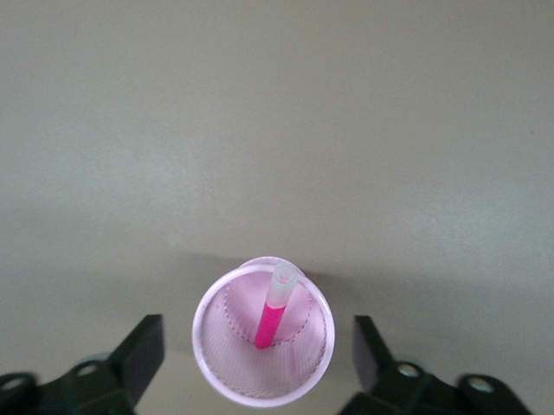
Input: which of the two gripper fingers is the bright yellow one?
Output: Neither is yellow, both gripper fingers are black.
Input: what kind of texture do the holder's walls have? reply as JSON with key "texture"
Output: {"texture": "mesh"}
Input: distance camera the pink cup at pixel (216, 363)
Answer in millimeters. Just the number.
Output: 228
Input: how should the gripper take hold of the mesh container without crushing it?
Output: Close slowly on opposite sides of the rim with light force, since the thin mesh could dent.
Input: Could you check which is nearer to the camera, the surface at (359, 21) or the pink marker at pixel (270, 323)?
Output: pink marker at pixel (270, 323)
